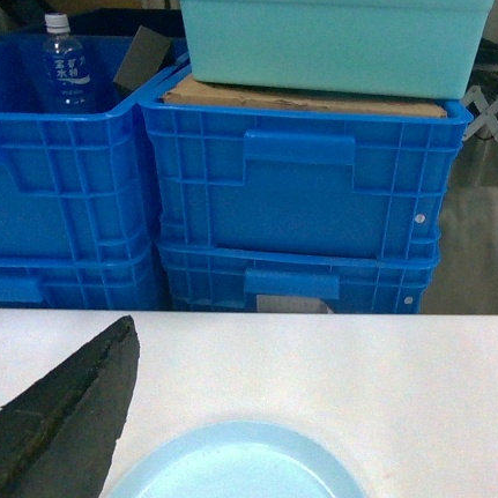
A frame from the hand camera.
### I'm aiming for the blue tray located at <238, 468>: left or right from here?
Left

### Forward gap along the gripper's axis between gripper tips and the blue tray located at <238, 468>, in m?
0.132 metres

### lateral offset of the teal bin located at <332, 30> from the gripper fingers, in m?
Right 0.028 metres

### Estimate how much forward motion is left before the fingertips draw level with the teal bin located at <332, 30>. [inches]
16.9 inches

